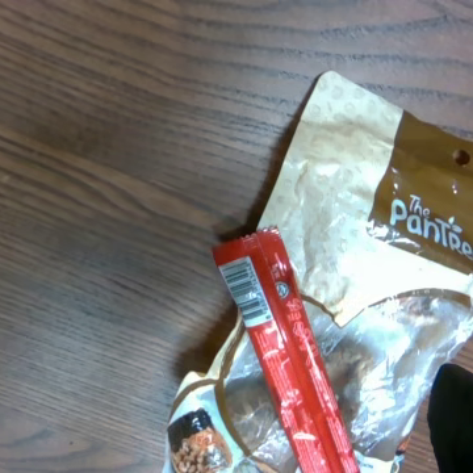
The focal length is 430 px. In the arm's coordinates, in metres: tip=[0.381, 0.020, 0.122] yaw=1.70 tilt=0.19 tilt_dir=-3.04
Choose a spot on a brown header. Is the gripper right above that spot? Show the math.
Brown header: at (447, 192)
Spot straight below the gripper: (193, 238)
Error right in the picture ≈ 0.115 m
Error up in the picture ≈ 0.027 m
Picture right, in the arm's axes = (cos(yaw), sin(yaw)) = (cos(1.70), sin(1.70)) = (-0.129, 0.992)
Picture up, in the arm's axes = (-sin(yaw), cos(yaw)) = (-0.992, -0.129)
Move = error right × picture right + error up × picture up = 0.115 × (-0.129, 0.992) + 0.027 × (-0.992, -0.129) = (-0.042, 0.111) m
New position = tip + move = (0.381, 0.020) + (-0.042, 0.111) = (0.339, 0.131) m
Length of the move = √((-0.042)² + 0.111²) = 0.119 m
Lined up (within 0.02 m)? 0.119 ≥ 0.02, so no
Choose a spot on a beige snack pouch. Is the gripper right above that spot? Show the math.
Beige snack pouch: at (426, 229)
Spot straight below the gripper: (193, 238)
Error right in the picture ≈ 0.105 m
Error up in the picture ≈ 0.012 m
Picture right, in the arm's axes = (cos(yaw), sin(yaw)) = (cos(1.70), sin(1.70)) = (-0.129, 0.992)
Picture up, in the arm's axes = (-sin(yaw), cos(yaw)) = (-0.992, -0.129)
Move = error right × picture right + error up × picture up = 0.105 × (-0.129, 0.992) + 0.012 × (-0.992, -0.129) = (-0.025, 0.103) m
New position = tip + move = (0.381, 0.020) + (-0.025, 0.103) = (0.356, 0.123) m
Length of the move = √((-0.025)² + 0.103²) = 0.106 m
Lined up (within 0.02 m)? 0.106 ≥ 0.02, so no
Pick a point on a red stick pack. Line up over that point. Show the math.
Red stick pack: at (251, 258)
Spot straight below the gripper: (193, 238)
Error right in the picture ≈ 0.028 m
Error up in the picture ≈ -0.005 m
Picture right, in the arm's axes = (cos(yaw), sin(yaw)) = (cos(1.70), sin(1.70)) = (-0.129, 0.992)
Picture up, in the arm's axes = (-sin(yaw), cos(yaw)) = (-0.992, -0.129)
Move = error right × picture right + error up × picture up = 0.028 × (-0.129, 0.992) + (-0.005) × (-0.992, -0.129) = (0.001, 0.028) m
New position = tip + move = (0.381, 0.020) + (0.001, 0.028) = (0.382, 0.048) m
Length of the move = √(0.001² + 0.028²) = 0.028 m
Lined up already (within 0.02 m)? 0.028 ≥ 0.02, so no
